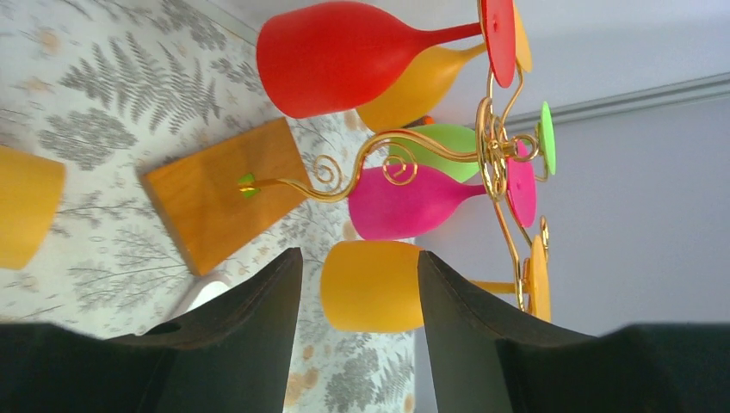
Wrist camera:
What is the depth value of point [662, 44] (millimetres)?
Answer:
549
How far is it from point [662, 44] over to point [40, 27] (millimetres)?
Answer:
764
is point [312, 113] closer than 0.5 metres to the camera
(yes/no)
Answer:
yes
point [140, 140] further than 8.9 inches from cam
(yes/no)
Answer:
yes
